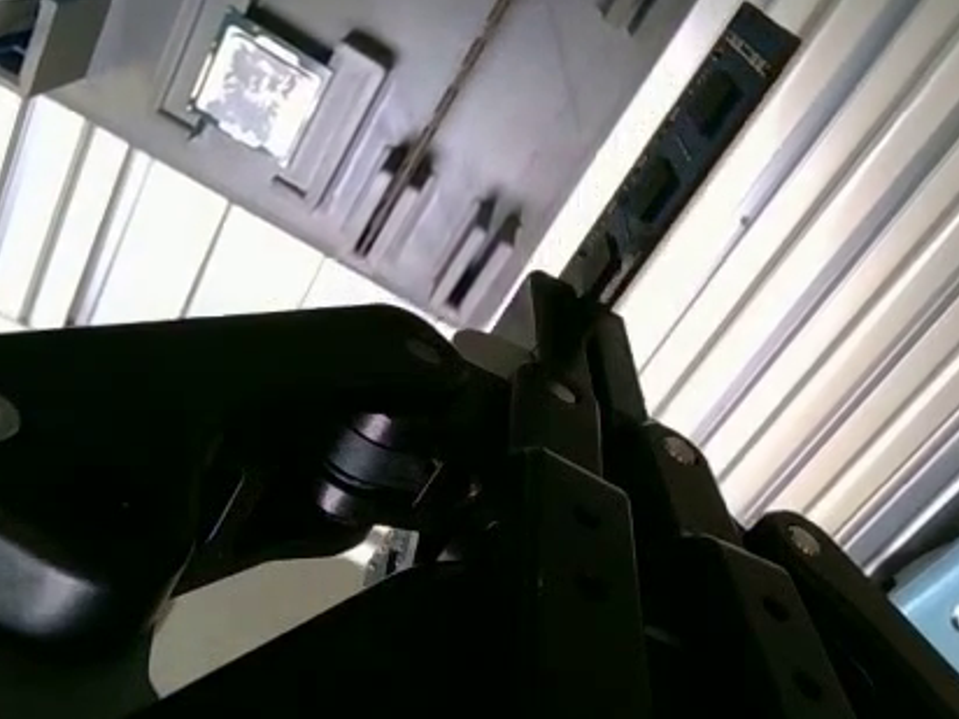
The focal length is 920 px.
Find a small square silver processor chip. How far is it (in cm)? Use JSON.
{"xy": [259, 91], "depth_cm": 29.6}
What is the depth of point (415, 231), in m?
0.327
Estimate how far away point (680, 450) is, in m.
0.123
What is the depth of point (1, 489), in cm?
6.8
